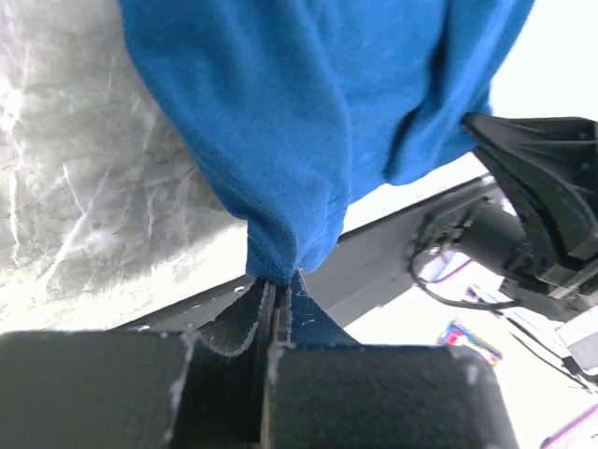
Question: What's the z-distance of the spot at [304, 13] from the camera?
A. 27 millimetres
B. 122 millimetres
C. 58 millimetres
Answer: B

Question: Going by depth from the camera, is the spot at [71, 21] the nearer one relative to the spot at [329, 398]?
A. Yes
B. No
Answer: B

Question: Based on this photo, what's the distance between the spot at [329, 398] and the spot at [224, 61]?
A. 114 millimetres
B. 216 millimetres
C. 60 millimetres
D. 32 millimetres
Answer: A

Question: From where this photo was taken, how far away is the spot at [533, 136]?
A. 442 millimetres
B. 234 millimetres
Answer: B

